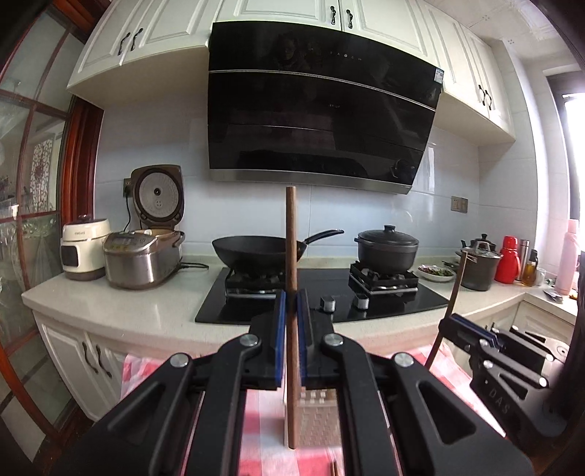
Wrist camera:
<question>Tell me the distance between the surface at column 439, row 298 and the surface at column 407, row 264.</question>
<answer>17.6 cm.</answer>
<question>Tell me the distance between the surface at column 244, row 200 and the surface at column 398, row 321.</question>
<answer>76.9 cm.</answer>
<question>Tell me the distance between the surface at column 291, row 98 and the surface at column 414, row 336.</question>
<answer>83.3 cm.</answer>
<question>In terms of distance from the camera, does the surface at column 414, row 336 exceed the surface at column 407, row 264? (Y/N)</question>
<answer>N.</answer>
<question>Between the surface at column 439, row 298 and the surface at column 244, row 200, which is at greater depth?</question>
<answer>The surface at column 244, row 200.</answer>
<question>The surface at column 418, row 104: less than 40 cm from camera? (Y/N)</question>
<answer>N.</answer>
